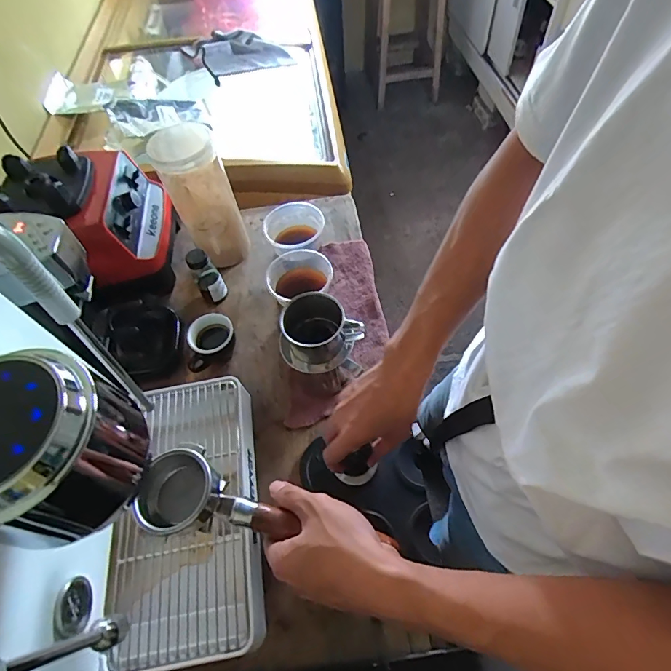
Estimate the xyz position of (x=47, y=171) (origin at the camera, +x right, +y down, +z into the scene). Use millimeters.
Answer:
(-404, -230, 595)

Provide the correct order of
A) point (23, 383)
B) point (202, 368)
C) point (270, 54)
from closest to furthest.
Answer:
point (23, 383), point (202, 368), point (270, 54)

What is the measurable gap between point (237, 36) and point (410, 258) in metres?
0.96

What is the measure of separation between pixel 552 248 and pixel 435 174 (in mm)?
1928

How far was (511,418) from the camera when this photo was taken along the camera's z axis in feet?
1.02

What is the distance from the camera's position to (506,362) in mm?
326

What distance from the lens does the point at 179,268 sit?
710 millimetres

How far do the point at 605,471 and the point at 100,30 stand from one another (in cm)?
174.1

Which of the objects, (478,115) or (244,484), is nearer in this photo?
(244,484)

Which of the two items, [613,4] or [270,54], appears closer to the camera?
[613,4]

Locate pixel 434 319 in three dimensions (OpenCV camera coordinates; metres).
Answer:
(0.093, -0.015, 0.397)

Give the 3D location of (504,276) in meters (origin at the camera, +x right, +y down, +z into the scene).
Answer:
(0.128, -0.045, 0.320)

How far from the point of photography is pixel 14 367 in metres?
0.26

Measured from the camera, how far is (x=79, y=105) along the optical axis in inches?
36.62

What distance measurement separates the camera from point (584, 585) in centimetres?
27.7

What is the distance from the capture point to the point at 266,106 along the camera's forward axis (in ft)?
4.12

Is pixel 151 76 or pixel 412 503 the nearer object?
pixel 412 503

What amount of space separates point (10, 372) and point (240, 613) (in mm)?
318

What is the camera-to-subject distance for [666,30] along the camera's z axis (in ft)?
0.67

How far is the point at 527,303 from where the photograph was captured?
1.001 ft

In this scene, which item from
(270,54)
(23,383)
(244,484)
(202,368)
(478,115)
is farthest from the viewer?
(478,115)

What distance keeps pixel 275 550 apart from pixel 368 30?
99.84 inches

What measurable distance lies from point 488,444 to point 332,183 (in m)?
0.69
